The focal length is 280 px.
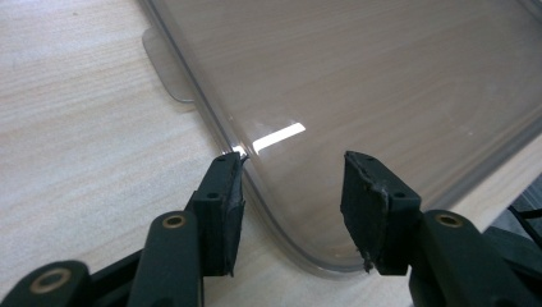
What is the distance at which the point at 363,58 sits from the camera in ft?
0.570

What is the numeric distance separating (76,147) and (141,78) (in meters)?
0.040

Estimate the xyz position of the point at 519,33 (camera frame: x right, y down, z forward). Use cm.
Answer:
(21.3, -10.3, 23.7)

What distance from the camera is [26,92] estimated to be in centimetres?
11.5

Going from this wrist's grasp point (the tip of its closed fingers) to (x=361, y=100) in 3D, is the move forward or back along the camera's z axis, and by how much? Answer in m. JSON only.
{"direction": "forward", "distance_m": 0.047}

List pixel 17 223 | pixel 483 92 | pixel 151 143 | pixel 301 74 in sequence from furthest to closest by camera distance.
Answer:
1. pixel 483 92
2. pixel 301 74
3. pixel 151 143
4. pixel 17 223

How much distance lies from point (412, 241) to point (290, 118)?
0.268 ft

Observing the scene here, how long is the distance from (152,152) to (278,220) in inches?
2.47

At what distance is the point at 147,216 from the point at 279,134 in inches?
2.56

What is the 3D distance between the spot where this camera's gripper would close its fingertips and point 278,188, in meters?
0.010

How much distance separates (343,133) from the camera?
5.68 inches

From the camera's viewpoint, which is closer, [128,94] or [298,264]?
[298,264]

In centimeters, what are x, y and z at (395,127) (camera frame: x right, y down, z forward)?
(7.2, -1.5, 16.1)

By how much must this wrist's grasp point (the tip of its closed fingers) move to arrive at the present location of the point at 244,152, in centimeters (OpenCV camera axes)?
(-2.1, -0.8, 0.3)

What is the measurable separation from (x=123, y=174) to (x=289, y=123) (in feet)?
0.252

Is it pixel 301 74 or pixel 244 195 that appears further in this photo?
pixel 301 74

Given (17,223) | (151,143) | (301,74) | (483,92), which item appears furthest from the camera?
(483,92)

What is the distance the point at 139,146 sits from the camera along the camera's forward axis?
0.121 metres

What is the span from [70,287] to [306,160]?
0.097 m

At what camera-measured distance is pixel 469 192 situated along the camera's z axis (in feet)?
0.512

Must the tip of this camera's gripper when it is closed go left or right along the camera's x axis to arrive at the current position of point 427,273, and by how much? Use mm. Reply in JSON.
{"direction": "right", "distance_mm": 26}

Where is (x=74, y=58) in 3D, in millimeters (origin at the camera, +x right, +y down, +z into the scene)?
(-90, -44, 127)

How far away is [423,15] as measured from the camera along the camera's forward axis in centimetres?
20.8

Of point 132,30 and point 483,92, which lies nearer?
point 132,30

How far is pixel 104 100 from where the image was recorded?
0.124 meters

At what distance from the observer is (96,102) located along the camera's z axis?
4.83 inches

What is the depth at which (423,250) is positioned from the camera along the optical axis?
6.4 centimetres
